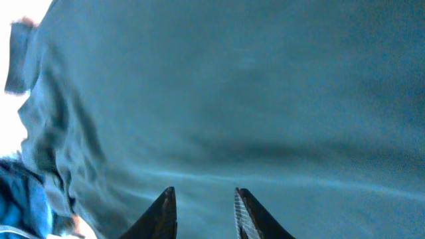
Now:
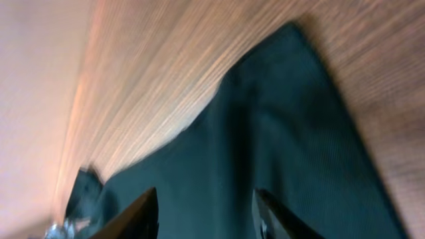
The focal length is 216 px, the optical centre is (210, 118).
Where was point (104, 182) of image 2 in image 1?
[41, 26]
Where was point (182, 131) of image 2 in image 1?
out of view
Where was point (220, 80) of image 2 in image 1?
out of view
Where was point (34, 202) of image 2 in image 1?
out of view
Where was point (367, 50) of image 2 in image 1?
out of view
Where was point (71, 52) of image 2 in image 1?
out of view
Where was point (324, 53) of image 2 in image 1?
out of view
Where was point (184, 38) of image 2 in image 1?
out of view
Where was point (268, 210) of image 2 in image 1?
on the gripper
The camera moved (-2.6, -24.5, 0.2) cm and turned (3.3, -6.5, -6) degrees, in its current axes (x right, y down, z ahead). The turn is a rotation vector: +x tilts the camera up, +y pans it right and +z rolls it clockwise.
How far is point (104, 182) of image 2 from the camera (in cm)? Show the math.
In image 1: (41, 26)
Lens distortion: small
With the camera's turn undone = (41, 26) rotated by (-3.3, 6.5, 6) degrees = (89, 32)
Shift in y = 32 − 182 = -150 px
Pixels from centre = 32 − 118 = -86 px
Depth = (focal length × move down − pixels from centre × move ahead) / shift = (216 × (-24.5) − (-86) × 0.2) / (-150) = (-5292 − (-17.2)) / (-150) = -5274.8 / (-150) = 35.2 cm
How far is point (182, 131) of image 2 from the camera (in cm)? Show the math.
In image 1: out of view, so can't triangulate
Depth ≈ 18.6 cm
